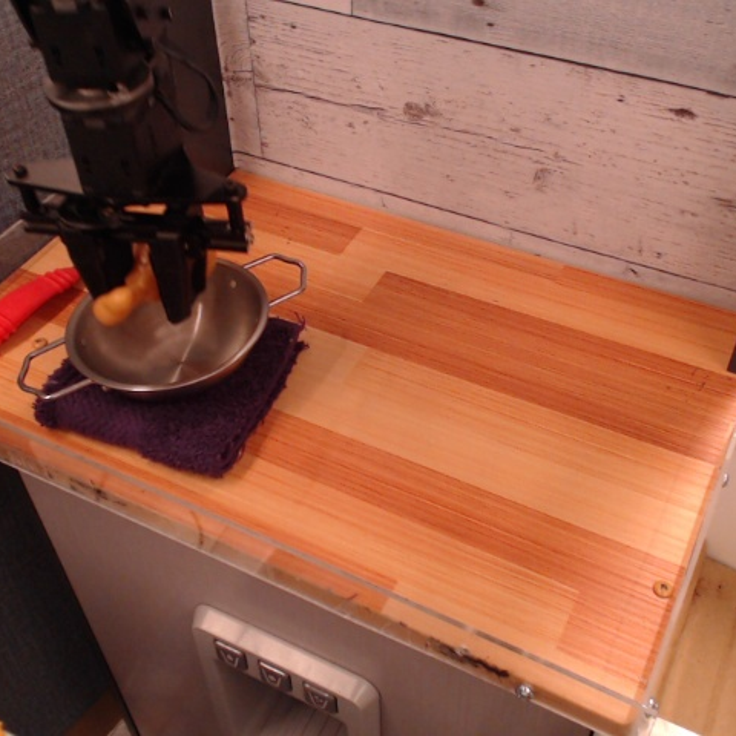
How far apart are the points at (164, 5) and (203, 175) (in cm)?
6.7
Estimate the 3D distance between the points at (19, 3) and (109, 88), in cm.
4.0
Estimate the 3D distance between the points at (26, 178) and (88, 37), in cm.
8.1
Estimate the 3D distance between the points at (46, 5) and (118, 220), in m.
0.096
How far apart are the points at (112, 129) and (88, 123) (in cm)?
1.0
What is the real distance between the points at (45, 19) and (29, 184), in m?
0.080
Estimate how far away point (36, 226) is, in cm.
40.5
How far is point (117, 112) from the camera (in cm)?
34.5
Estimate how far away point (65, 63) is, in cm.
33.9
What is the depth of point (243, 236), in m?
0.392
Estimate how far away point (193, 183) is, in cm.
38.3
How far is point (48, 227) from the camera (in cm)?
40.5
